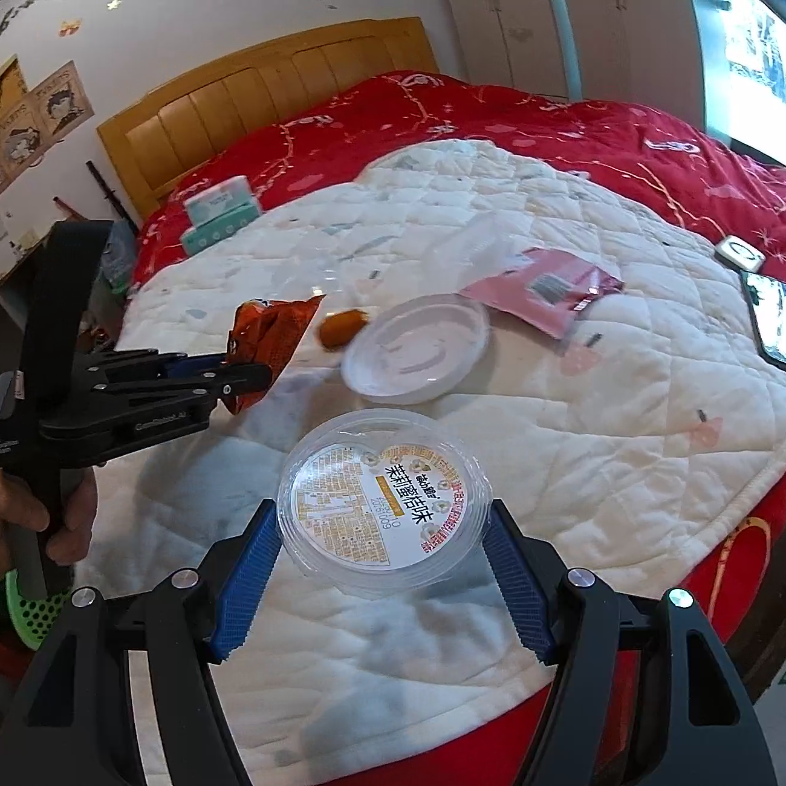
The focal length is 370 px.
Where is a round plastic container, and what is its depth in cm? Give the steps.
Pixel: (381, 500)
Edges: (282, 477), (481, 529)
Size in the image = √((481 - 282)² + (529 - 477)²) = 206 px
Real size ≈ 6.9 cm
Distance from the camera = focal length · real size / size in the image = 370 · 6.9 / 206 = 12.4 cm
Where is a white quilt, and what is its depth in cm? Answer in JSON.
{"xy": [630, 448], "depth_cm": 16.2}
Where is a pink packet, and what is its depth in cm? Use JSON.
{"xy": [549, 290], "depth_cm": 21.4}
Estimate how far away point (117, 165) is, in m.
1.131
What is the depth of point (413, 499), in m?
0.119
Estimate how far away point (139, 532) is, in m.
0.209
